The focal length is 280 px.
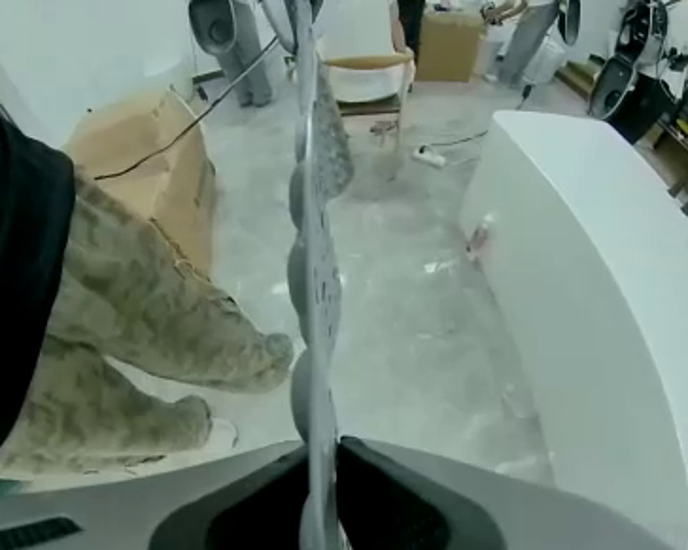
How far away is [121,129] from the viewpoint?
3.273ft

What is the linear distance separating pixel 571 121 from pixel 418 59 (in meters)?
1.709

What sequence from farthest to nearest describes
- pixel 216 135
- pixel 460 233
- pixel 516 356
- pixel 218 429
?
pixel 216 135 → pixel 460 233 → pixel 516 356 → pixel 218 429

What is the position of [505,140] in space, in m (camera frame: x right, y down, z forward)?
(0.600, -0.505, 0.947)

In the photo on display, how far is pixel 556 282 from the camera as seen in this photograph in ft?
2.668

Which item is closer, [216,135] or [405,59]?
[405,59]

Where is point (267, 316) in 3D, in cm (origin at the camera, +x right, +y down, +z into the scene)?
(-32.1, 17.3, 116.3)

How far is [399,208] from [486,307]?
2.142 feet

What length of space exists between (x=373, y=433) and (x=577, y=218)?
947 mm

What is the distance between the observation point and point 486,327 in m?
1.118

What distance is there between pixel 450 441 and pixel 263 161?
177.2 centimetres

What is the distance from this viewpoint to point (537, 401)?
36.51 inches

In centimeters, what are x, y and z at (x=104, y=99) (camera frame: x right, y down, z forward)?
(-229.2, -176.5, 205.5)

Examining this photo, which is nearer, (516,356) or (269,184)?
(516,356)

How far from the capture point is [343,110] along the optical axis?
126.1cm

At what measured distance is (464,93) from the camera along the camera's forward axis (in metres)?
2.233

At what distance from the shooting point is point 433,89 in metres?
2.245

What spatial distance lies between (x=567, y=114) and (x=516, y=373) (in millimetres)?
2737

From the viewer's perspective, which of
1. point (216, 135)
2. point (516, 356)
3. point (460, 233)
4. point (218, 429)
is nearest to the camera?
point (218, 429)

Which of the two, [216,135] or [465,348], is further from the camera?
[216,135]

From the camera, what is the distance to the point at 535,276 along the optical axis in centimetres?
91.4

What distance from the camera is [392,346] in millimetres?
1085

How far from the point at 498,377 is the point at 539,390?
16.8 centimetres
